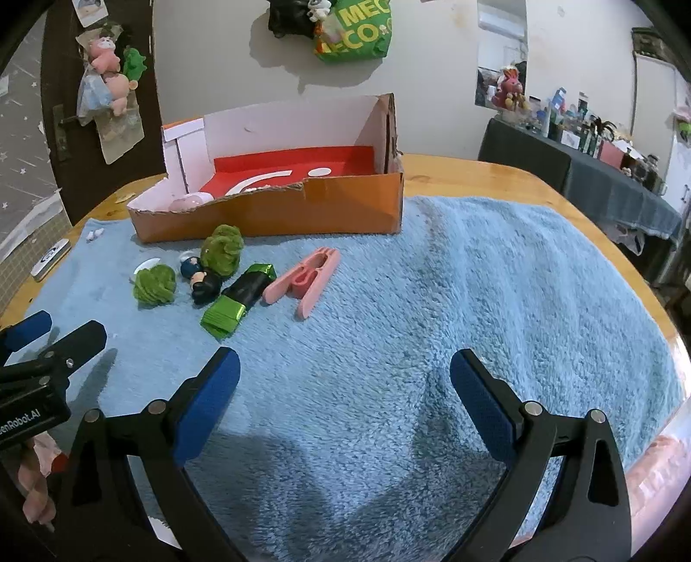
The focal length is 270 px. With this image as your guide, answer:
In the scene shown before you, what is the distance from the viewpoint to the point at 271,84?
40.75 inches

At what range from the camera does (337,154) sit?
0.36 m

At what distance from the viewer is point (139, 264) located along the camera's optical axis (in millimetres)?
206

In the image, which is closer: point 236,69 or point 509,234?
point 509,234

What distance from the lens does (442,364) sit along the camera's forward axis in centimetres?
12.5

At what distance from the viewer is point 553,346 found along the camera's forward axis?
123 mm

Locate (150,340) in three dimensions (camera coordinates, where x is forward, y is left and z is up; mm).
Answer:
(141, 128, -43)

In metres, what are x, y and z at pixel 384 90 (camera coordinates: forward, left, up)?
(1.033, -0.195, 0.876)

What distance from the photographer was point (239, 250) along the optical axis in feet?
0.58

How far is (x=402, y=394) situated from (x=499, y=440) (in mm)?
58

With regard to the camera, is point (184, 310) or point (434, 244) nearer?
point (184, 310)

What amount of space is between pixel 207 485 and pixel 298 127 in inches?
16.00

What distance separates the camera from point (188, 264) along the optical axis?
17.5 centimetres

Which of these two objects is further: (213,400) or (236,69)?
(236,69)

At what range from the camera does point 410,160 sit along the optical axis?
42.1cm

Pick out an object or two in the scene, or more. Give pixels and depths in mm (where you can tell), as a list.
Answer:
- pink clip (309, 277): 167 mm
- small doll (201, 279): 161 mm
- cluttered dark table (604, 182)
- blue towel (496, 303): 153 mm
- green foil packet (235, 305): 152 mm
- orange cardboard box (276, 212): 200 mm

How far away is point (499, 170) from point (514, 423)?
1.609 ft

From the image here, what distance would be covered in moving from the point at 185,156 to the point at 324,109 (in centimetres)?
20.8
